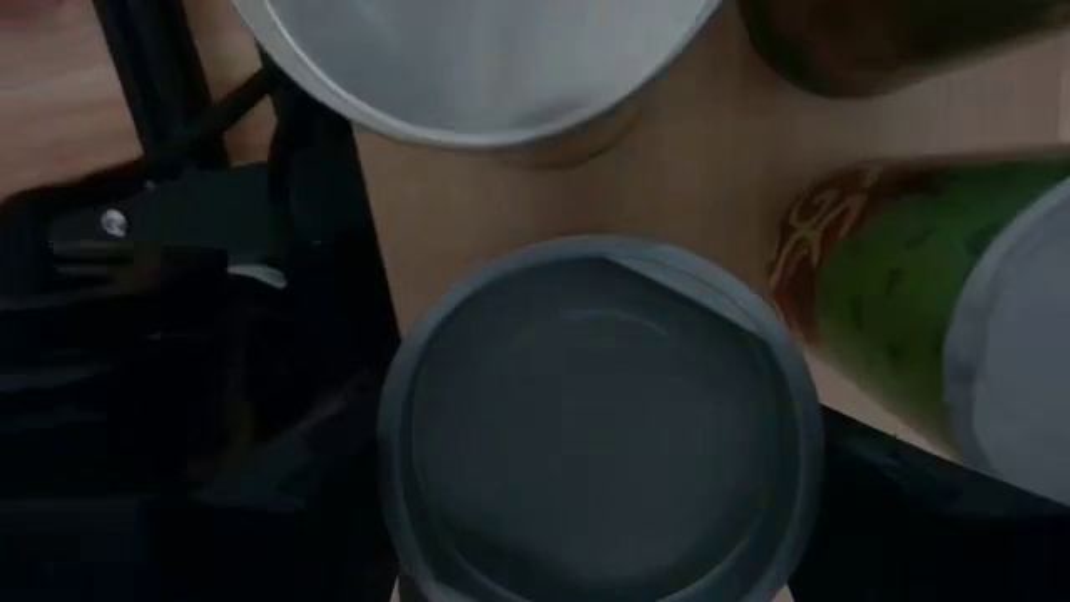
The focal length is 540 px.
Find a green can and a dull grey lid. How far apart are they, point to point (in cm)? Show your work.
Green can: pixel (920, 268), depth ≈ 9.2 cm
Dull grey lid: pixel (599, 423), depth ≈ 8.4 cm
Offset in the image plane ≈ 6.1 cm
Depth offset = 9.2 − 8.4 = 0.8 cm
Total distance = √(offset in the image plane² + depth offset²) = √(6.1² + 0.8²) = 6.2 cm
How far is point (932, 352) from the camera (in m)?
0.09
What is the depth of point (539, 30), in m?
0.07
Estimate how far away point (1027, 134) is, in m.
0.15
